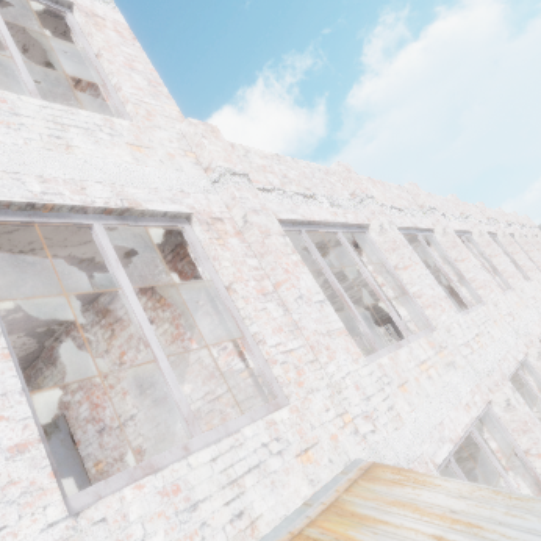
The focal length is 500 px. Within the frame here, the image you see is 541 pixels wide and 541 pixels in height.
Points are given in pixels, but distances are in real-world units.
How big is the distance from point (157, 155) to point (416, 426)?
4.36 meters

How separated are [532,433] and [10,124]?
8.70 metres

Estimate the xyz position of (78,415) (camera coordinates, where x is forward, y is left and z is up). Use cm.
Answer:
(715, 289, -217)

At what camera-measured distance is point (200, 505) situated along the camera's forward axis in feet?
10.7

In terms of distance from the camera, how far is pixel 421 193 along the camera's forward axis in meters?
14.1

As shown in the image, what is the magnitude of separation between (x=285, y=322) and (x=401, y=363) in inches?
90.9

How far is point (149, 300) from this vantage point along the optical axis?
629cm

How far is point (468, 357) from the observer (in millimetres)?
9121

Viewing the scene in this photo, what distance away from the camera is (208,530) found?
3215mm

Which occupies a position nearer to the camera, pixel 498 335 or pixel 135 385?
pixel 135 385

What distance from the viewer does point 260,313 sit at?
518cm

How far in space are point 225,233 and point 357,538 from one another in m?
3.21

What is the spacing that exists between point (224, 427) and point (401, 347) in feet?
14.0

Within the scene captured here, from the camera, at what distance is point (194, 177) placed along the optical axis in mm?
5841

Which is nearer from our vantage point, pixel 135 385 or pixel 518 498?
pixel 518 498

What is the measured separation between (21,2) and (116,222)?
3.62m

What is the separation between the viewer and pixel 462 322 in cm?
948

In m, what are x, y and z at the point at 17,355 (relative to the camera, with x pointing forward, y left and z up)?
(7.08, 3.85, -1.30)

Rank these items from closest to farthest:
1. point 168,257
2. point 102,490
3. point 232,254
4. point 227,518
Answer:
point 102,490 → point 227,518 → point 232,254 → point 168,257

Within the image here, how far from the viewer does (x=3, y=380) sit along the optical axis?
269 cm

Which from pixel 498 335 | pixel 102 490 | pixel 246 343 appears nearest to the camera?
pixel 102 490

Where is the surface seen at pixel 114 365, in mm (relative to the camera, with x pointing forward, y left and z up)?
(6684, 2180, -1313)

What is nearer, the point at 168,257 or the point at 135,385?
the point at 168,257
